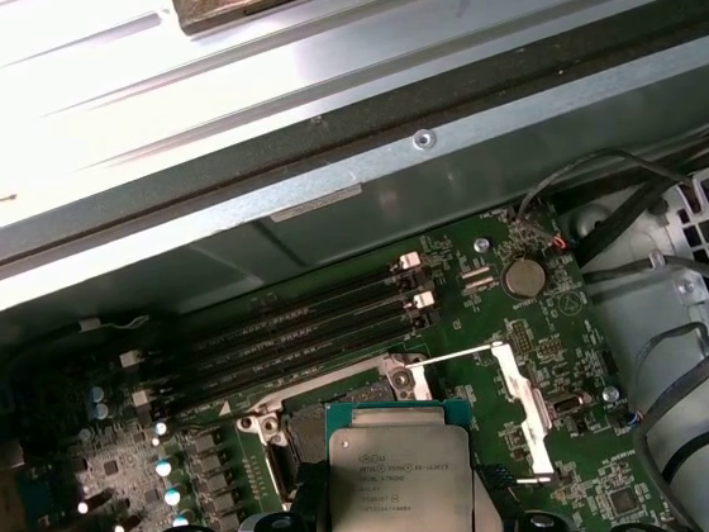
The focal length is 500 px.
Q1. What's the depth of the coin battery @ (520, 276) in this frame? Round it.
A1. 25 centimeters

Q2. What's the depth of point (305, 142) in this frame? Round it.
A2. 12 centimeters

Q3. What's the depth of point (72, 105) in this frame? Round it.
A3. 30 centimeters

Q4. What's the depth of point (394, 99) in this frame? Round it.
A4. 12 centimeters

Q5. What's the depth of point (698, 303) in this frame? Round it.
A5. 26 centimeters

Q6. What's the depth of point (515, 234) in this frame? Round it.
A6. 26 centimeters

